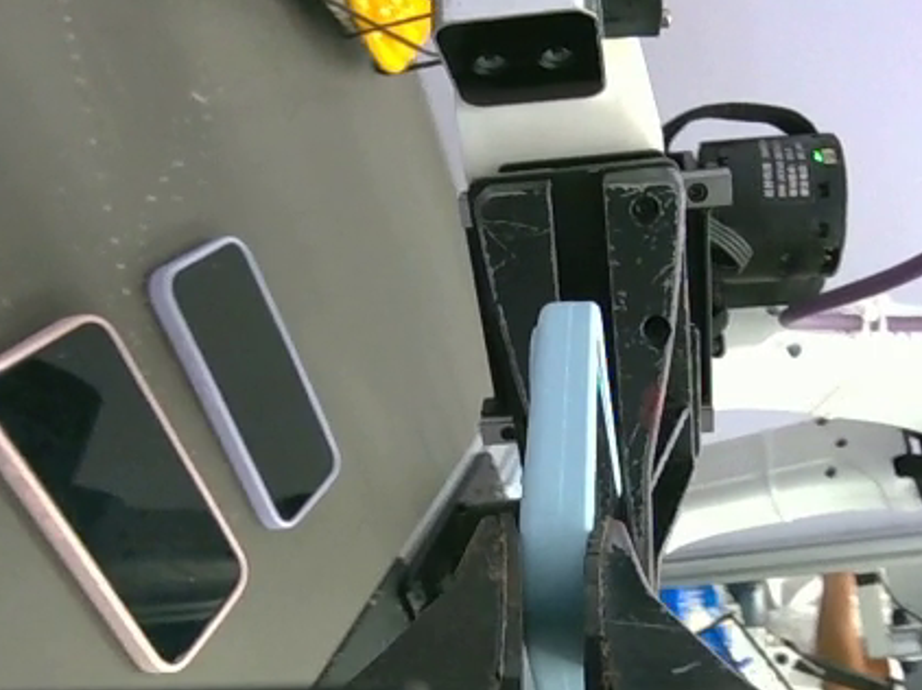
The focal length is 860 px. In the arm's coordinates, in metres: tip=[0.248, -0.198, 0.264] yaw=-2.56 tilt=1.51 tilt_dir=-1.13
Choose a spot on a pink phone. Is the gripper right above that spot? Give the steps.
Pink phone: pixel (60, 411)
Where the gripper would land: left of the picture
Gap right in the picture ≈ 0.056 m
Gap up in the picture ≈ 0.120 m
Picture right, in the arm's axes = (cos(yaw), sin(yaw)) = (cos(-2.56), sin(-2.56)) = (-0.836, -0.549)
Picture up, in the arm's axes = (-sin(yaw), cos(yaw)) = (0.549, -0.836)
Move = gap right × picture right + gap up × picture up = 0.056 × (-0.836, -0.549) + 0.120 × (0.549, -0.836) = (0.019, -0.131) m
Goal = tip + move = (0.248, -0.198) + (0.019, -0.131) = (0.267, -0.329) m
Length of the move = √(0.019² + (-0.131)²) = 0.132 m
Lined up (within 0.02 m)? 0.132 ≥ 0.02, so no
